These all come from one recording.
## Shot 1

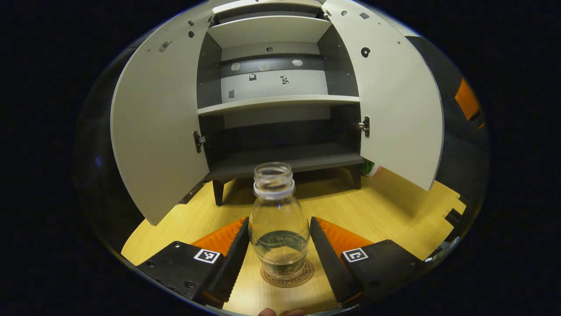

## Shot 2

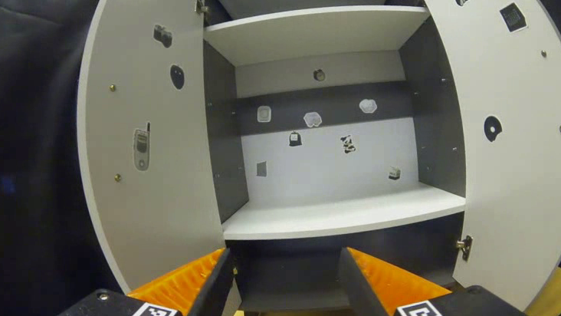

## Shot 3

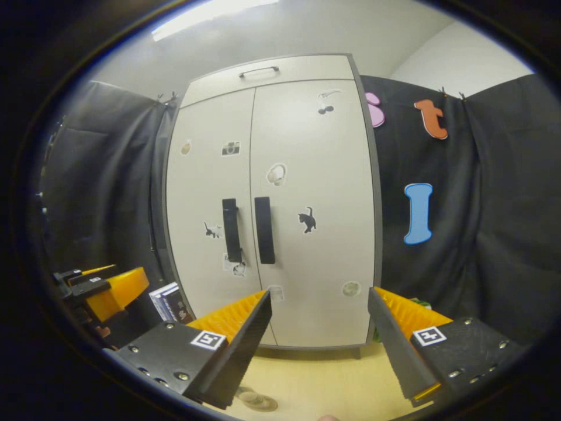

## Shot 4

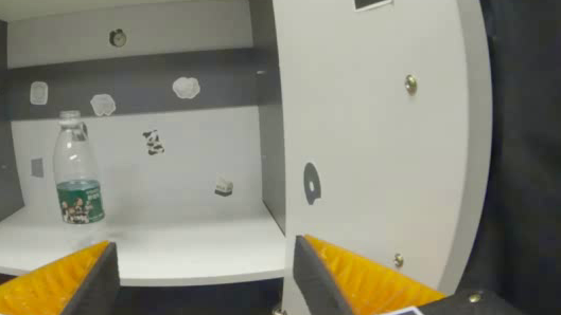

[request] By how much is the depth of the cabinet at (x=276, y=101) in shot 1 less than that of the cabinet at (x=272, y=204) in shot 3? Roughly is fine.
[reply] 66 millimeters
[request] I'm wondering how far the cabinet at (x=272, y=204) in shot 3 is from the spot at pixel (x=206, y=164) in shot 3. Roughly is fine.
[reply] 196 millimeters
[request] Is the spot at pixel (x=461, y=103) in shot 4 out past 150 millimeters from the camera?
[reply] No
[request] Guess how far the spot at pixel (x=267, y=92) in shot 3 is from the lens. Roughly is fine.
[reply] 369 millimeters
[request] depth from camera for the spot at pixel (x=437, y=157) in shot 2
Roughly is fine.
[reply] 487 millimeters
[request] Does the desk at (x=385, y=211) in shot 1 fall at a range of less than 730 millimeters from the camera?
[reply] Yes
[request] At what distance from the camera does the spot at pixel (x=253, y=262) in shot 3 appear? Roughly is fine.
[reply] 392 millimeters
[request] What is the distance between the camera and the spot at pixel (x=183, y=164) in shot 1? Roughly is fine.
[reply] 245 millimeters
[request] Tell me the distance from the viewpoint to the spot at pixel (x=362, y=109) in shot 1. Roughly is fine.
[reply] 328 millimeters
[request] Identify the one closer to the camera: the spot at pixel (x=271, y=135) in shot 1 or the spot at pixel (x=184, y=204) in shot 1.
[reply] The spot at pixel (x=184, y=204) in shot 1
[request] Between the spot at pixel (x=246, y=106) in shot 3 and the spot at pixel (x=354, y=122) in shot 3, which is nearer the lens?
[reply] The spot at pixel (x=354, y=122) in shot 3
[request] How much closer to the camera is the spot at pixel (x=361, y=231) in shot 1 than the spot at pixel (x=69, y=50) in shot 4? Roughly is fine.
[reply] 246 millimeters
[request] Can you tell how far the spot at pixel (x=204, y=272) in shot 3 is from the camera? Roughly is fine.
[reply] 422 millimeters
